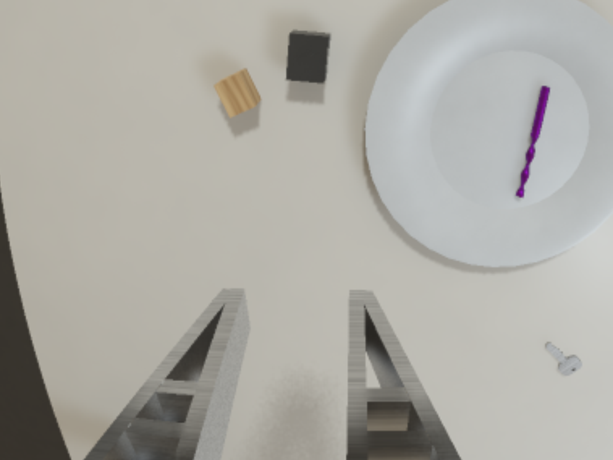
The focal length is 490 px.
Operator: Estimate depth: the block at <308, 55>.
a. 11 inches
b. 6 inches
c. 4 inches
Robot: a.
Operator: in the picture how much farther away the key at <565, 363> is than the plate at <482, 123>
a. 4 inches
b. 7 inches
Robot: a.
Operator: Say whether the spot at <371, 277> is located less than 6.2 inches from the camera that shot this.
a. Yes
b. No
Robot: b.
Operator: Is the spot at <367, 370> more distant from the camera than 9.7 inches?
a. No
b. Yes
Robot: b.
Operator: How far from the camera would you say the spot at <128, 96> is?
a. 19 inches
b. 12 inches
c. 8 inches
Robot: b.
